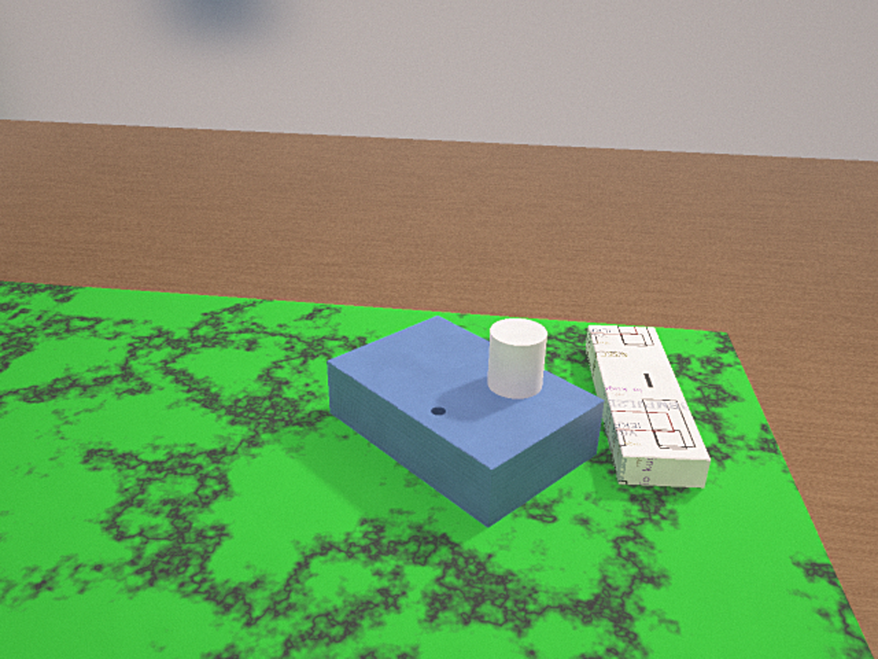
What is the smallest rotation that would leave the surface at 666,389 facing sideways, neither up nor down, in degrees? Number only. 90
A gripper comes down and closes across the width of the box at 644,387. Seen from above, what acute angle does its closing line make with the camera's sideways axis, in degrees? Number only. 2
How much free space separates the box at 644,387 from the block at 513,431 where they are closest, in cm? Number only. 1.0
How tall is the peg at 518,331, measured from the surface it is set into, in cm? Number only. 4.0
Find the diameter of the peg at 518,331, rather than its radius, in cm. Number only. 3.6
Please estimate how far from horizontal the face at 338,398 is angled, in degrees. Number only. 90
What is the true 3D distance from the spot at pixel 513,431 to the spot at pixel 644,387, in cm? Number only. 13.4
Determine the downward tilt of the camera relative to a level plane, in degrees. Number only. 28
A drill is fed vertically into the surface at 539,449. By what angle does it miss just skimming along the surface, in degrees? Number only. 1
